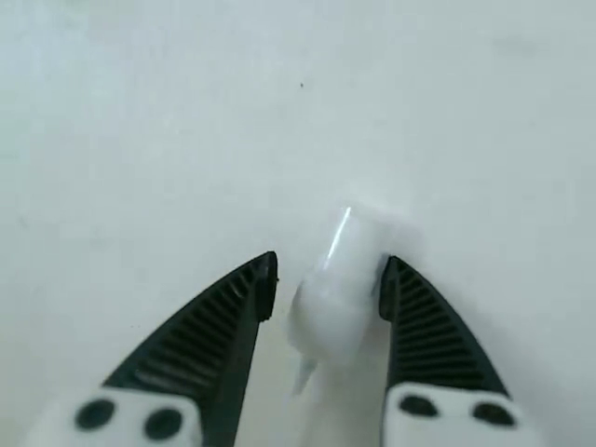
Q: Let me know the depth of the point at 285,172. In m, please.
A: 0.162 m
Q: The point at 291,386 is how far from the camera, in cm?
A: 16.7 cm
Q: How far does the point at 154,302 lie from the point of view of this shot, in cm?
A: 19.3 cm
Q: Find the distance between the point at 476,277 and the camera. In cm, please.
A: 13.9 cm
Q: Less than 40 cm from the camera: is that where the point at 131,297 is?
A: yep
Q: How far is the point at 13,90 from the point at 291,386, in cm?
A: 20.6 cm
